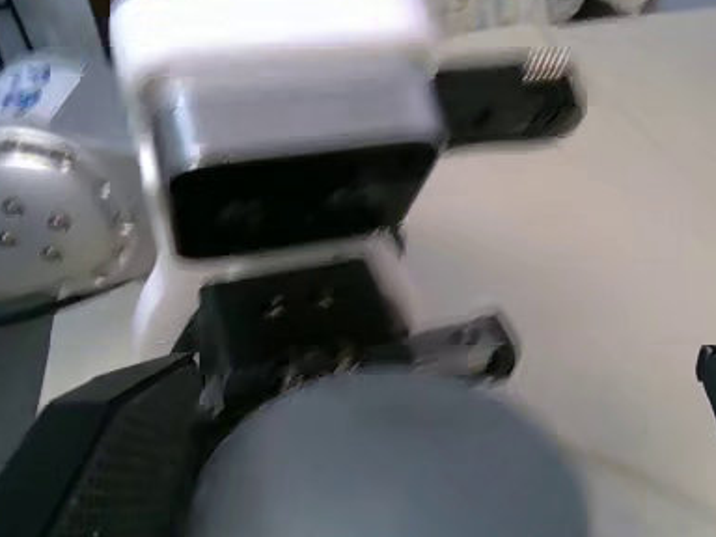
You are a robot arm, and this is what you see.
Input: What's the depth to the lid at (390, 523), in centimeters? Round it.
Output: 8 centimeters
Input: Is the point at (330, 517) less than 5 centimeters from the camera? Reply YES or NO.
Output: NO
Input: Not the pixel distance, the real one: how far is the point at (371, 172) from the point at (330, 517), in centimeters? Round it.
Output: 5 centimeters
